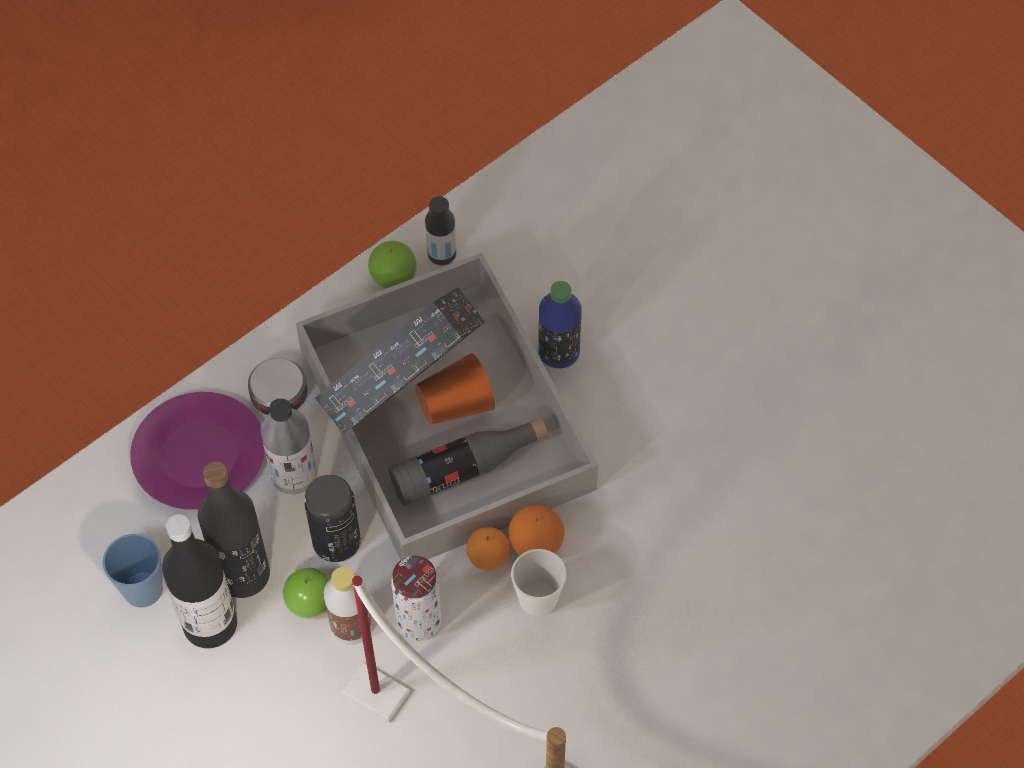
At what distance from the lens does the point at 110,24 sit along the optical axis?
4558mm

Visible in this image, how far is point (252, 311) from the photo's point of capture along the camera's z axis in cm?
416.1

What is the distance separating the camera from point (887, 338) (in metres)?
3.040

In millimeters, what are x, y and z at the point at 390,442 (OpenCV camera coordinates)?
(-177, 85, 2950)

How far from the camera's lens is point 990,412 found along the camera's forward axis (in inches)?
117.06

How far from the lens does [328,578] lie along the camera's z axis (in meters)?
2.791

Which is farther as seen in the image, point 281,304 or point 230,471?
point 281,304

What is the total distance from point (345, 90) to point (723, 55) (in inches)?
52.93

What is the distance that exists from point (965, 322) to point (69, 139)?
7.106ft

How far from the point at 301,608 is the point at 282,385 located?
366mm

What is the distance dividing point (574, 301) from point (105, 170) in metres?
1.760

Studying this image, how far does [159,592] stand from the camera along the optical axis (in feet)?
9.229

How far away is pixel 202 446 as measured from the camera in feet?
9.670

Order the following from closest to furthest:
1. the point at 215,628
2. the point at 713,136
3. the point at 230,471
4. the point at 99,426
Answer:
the point at 215,628 < the point at 230,471 < the point at 713,136 < the point at 99,426

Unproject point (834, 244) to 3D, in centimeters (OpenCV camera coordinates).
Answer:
(49.9, -21.6, 312.9)

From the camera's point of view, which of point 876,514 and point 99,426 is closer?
point 876,514

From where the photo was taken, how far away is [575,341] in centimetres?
297.0
